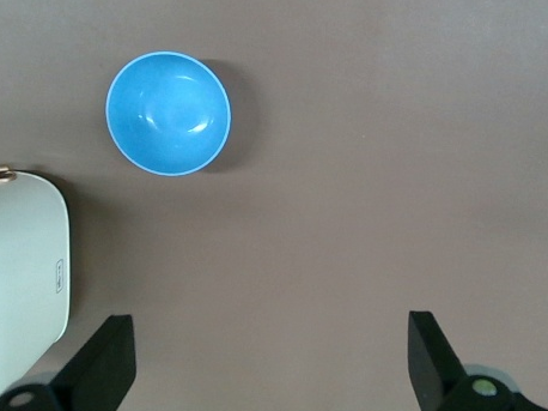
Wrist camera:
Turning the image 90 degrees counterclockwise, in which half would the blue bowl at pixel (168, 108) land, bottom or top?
bottom
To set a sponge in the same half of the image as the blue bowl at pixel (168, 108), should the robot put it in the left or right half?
left
